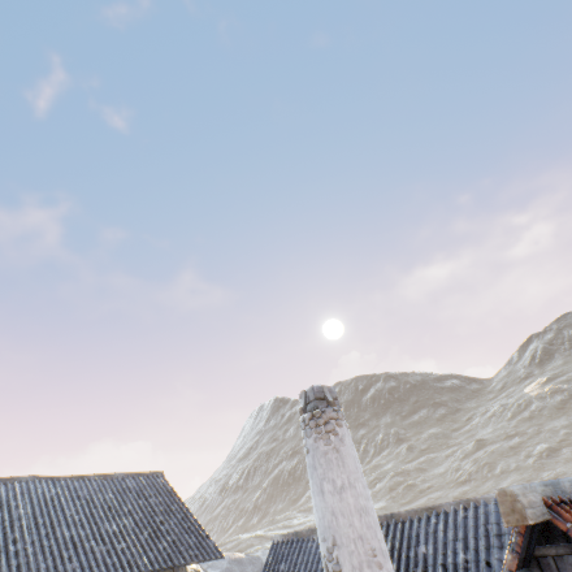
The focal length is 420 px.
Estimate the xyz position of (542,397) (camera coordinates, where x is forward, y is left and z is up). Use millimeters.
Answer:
(73551, -43444, -19955)

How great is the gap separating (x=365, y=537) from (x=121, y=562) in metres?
7.44

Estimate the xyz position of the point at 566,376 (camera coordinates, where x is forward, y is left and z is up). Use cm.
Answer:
(8003, -5108, -1771)

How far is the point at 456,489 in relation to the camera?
55142 mm

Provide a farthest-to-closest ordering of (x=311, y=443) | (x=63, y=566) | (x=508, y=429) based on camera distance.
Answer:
(x=508, y=429), (x=63, y=566), (x=311, y=443)

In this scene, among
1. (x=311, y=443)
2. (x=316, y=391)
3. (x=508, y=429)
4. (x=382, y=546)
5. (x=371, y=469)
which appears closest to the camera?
(x=382, y=546)

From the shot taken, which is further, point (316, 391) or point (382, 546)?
point (316, 391)

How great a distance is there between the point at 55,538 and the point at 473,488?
185ft

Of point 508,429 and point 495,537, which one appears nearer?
point 495,537

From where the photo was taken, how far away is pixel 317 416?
643cm

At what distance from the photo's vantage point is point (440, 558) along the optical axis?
6853 mm

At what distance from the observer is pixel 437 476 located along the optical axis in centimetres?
6296

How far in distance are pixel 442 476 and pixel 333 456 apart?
66207 millimetres

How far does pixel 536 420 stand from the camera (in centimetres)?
6699

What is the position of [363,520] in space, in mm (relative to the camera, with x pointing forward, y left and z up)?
(5568, -1056, -3314)

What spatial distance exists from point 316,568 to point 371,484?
6856 centimetres

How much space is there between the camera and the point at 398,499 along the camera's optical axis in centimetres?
5848

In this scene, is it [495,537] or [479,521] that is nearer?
[495,537]

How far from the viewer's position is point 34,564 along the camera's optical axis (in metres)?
8.53

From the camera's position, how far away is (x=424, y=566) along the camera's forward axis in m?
6.95

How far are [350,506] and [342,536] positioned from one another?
40 centimetres

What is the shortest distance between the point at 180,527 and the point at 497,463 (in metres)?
57.7

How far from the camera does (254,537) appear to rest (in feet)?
177
